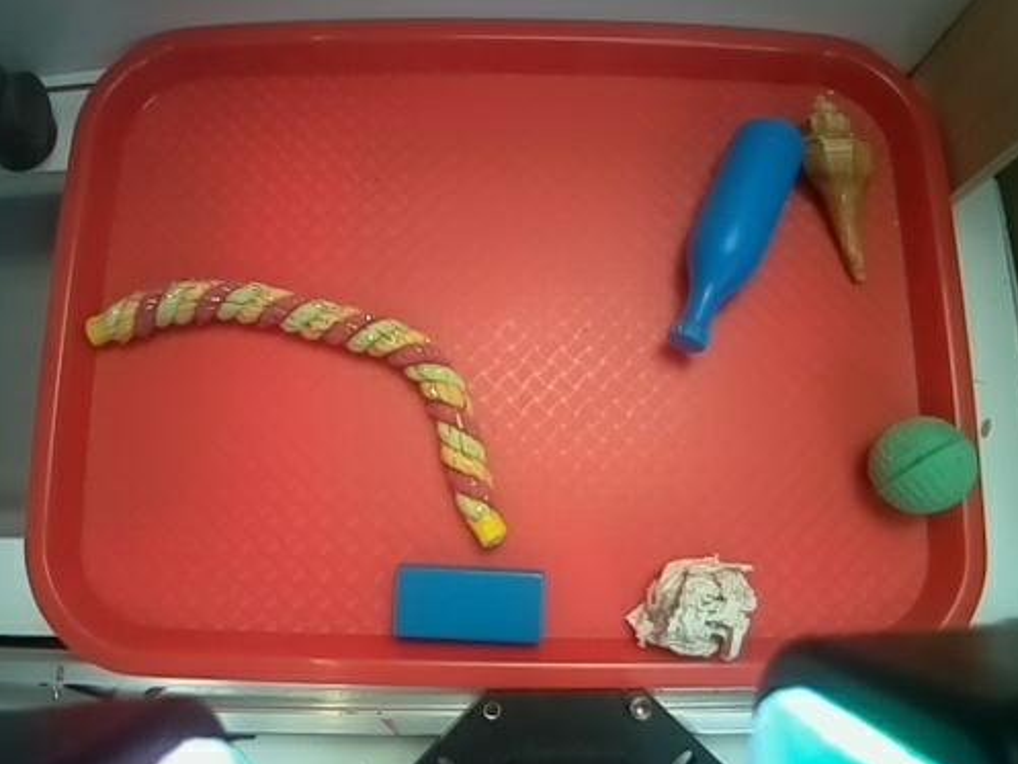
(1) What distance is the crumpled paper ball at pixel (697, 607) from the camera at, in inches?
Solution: 10.4 inches.
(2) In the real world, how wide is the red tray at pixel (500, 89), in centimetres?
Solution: 40.8 centimetres.
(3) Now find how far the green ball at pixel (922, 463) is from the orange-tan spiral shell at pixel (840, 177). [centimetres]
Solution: 13.4 centimetres.
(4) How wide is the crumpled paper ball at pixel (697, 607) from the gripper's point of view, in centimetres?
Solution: 4.3 centimetres.
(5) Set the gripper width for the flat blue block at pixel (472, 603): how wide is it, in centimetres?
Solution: 3.0 centimetres.
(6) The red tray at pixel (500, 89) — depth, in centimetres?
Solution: 31.9 centimetres.
